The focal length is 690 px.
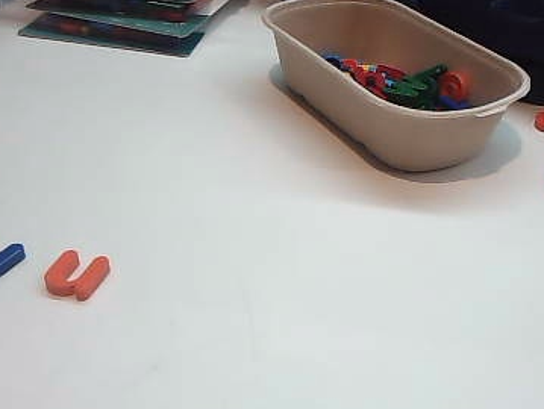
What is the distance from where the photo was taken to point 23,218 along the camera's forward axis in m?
0.355

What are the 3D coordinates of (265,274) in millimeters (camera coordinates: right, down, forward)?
(-3, 33, 324)

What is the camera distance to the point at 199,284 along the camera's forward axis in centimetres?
31.8

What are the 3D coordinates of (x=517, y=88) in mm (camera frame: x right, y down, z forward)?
(146, -69, 397)

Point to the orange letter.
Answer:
(84, 280)

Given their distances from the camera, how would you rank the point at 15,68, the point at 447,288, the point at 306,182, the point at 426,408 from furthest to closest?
the point at 15,68
the point at 306,182
the point at 447,288
the point at 426,408

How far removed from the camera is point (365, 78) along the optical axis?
18.13 inches

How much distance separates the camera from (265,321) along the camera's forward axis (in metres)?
0.299

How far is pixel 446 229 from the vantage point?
0.357 metres

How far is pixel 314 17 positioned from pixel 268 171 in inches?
6.30

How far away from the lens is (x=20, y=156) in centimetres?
40.1

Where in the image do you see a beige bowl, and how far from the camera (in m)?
(309, 68), 0.427 m

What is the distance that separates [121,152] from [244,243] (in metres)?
0.110

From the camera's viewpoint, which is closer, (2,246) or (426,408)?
(426,408)

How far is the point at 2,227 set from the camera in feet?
1.143

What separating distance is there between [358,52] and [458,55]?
88 mm

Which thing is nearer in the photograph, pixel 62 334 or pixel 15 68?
pixel 62 334

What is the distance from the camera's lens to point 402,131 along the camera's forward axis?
1.225 ft

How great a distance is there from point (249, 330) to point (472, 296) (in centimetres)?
10.5
